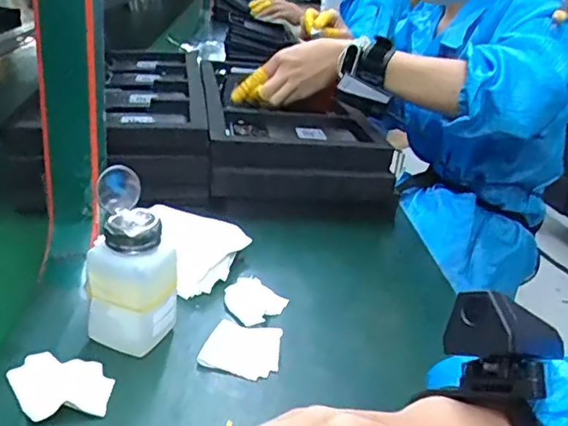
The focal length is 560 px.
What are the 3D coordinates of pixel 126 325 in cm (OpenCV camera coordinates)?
(-11.9, 8.5, 42.8)

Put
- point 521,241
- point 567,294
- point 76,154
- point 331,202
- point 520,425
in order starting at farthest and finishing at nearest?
point 567,294 > point 521,241 > point 331,202 > point 76,154 > point 520,425

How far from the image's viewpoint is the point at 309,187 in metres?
0.641

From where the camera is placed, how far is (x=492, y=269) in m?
0.873

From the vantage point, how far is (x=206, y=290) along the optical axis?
515 mm

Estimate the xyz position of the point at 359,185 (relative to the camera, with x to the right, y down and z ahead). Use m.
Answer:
(0.088, -0.032, 0.653)

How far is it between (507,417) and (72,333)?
0.315 m

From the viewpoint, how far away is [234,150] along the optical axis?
0.629 meters

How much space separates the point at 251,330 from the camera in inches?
17.89

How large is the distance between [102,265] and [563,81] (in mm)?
513

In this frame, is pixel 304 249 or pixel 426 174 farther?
pixel 426 174

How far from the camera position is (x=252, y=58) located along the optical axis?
4.797 feet

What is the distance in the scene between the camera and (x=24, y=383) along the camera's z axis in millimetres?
375

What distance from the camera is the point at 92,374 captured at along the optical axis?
0.396 m

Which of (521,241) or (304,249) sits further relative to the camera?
(521,241)

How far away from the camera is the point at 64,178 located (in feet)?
1.603

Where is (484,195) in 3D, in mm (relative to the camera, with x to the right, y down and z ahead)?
(316, -27, 887)

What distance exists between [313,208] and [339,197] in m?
0.033

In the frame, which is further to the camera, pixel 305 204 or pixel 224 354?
pixel 305 204

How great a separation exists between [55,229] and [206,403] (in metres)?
0.224

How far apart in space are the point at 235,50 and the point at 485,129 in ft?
3.166

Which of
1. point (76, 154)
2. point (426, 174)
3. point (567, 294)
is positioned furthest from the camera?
point (567, 294)
